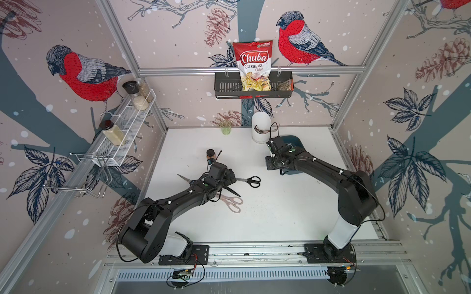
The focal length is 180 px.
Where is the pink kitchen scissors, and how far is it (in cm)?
(232, 202), 89.4 cm
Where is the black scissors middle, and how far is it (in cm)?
(254, 181), 96.5 cm
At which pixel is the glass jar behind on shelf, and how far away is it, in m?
(148, 95), 0.880 m
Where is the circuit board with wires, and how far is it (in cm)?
(197, 273), 71.1 cm
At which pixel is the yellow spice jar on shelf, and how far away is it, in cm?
(114, 133), 67.5 cm
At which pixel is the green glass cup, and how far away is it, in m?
(225, 130), 1.147 m
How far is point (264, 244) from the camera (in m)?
0.777
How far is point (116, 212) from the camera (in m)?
0.810
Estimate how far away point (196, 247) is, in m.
0.762
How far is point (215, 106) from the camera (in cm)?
116.1
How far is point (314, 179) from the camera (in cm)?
58.5
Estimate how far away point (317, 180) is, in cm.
58.0
